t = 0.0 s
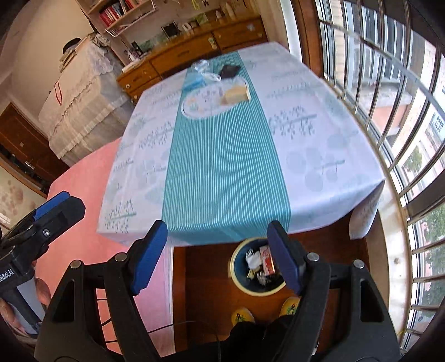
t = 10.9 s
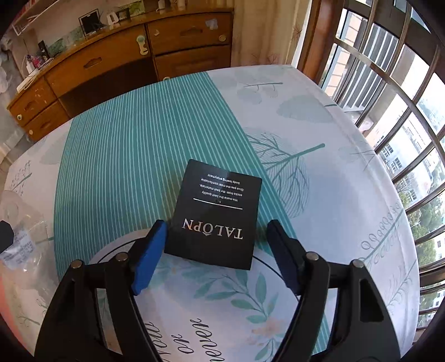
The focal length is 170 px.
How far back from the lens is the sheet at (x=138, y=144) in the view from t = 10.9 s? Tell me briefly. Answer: About 16.2cm from the camera.
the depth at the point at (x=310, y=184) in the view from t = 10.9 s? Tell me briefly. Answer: I'd estimate 14.1cm.
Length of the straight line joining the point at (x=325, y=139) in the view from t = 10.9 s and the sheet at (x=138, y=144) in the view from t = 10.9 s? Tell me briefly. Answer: Just about 20.7cm.
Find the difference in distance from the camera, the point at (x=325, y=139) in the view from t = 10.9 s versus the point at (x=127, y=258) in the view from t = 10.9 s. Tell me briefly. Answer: Depth difference is 9.7cm.
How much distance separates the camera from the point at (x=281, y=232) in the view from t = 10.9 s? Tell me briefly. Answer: About 9.7cm.
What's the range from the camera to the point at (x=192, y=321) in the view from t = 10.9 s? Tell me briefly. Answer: 8.8cm from the camera.
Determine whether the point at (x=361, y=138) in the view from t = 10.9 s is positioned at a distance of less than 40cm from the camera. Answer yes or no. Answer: Yes.
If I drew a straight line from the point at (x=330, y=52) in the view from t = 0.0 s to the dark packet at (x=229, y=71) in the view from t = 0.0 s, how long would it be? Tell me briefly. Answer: Close to 71.6cm.
